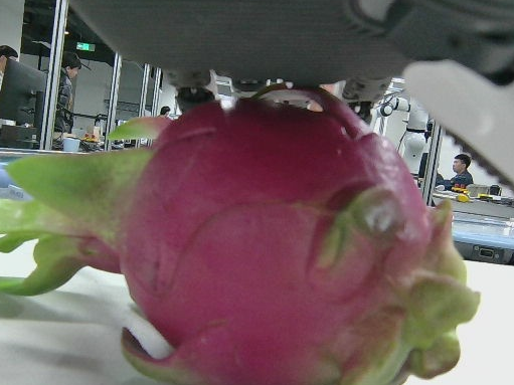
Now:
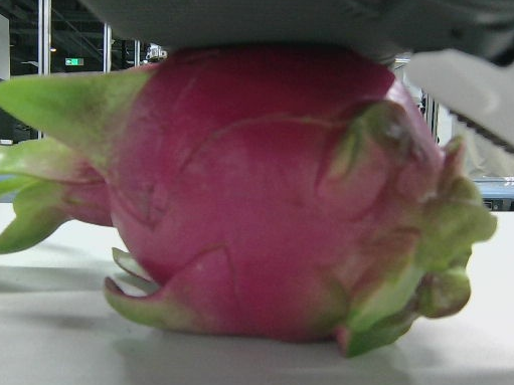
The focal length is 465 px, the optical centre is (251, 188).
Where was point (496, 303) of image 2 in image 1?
out of view
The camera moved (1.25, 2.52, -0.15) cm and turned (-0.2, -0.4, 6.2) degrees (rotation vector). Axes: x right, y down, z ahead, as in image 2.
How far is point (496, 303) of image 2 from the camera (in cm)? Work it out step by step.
Same point in image 1: out of view, so can't triangulate
Depth by eye: about 18.4 cm
